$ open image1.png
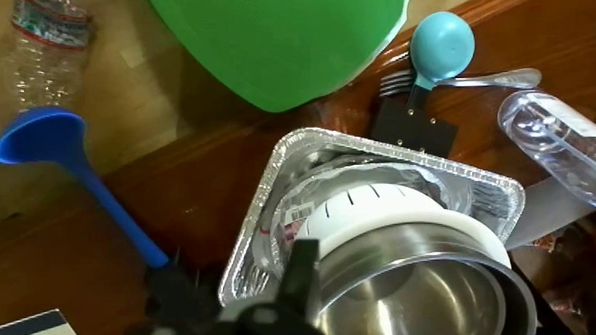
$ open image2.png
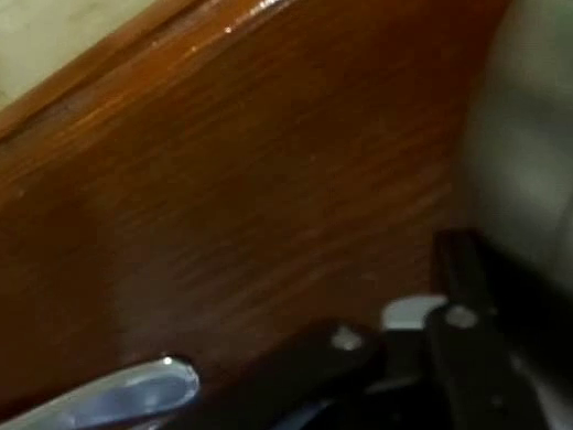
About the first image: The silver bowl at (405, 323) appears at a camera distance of 63 cm.
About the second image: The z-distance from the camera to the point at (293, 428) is 10 cm.
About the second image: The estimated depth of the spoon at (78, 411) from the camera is 31 cm.
